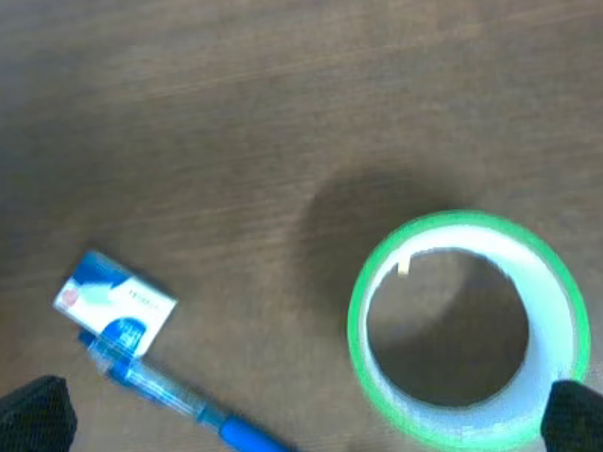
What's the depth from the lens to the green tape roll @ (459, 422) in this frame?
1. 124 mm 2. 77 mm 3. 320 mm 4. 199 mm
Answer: 4
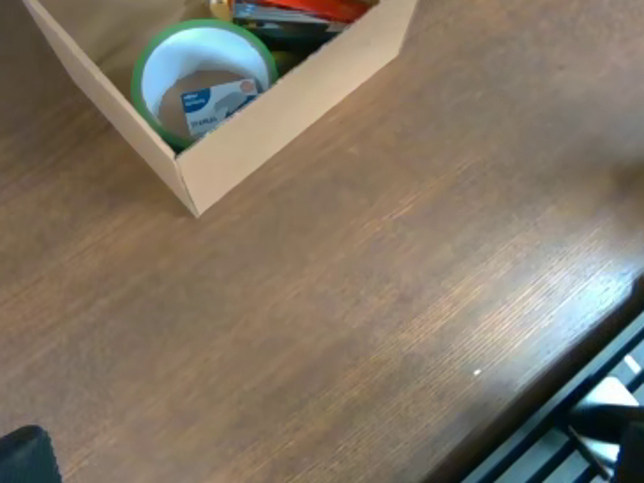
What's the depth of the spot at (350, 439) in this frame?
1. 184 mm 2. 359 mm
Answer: 2
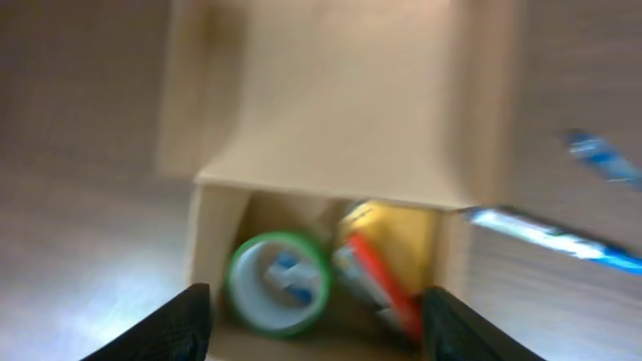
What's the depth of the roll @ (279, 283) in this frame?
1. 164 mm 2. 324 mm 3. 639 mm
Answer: 2
